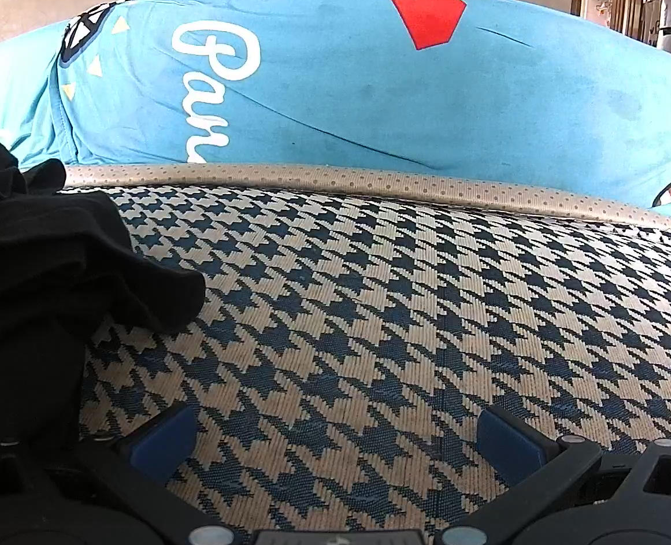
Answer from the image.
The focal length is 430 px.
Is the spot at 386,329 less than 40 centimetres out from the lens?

yes

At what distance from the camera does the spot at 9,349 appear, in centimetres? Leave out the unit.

10.6

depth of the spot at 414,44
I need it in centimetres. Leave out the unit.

30.9

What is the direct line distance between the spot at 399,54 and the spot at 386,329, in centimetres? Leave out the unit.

23.7

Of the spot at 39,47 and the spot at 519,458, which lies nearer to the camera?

spot at 519,458

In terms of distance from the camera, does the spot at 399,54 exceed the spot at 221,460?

yes

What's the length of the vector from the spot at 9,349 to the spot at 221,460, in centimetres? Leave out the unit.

8.2

